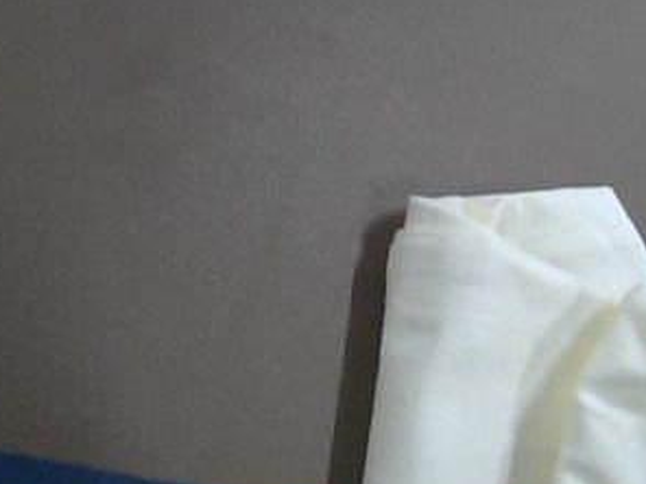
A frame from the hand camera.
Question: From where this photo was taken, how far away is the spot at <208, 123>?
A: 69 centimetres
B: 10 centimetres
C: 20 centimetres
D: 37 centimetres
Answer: C

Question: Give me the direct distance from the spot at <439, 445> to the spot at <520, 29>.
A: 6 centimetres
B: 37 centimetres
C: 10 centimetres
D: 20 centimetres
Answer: C

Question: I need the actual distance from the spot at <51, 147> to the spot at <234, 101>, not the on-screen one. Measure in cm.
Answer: 4 centimetres

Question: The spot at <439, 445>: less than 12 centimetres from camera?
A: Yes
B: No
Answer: B

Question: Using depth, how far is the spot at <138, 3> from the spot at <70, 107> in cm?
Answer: 3 centimetres

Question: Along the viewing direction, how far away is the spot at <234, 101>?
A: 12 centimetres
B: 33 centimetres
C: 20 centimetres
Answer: C

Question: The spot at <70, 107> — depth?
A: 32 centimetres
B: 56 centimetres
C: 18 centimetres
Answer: C

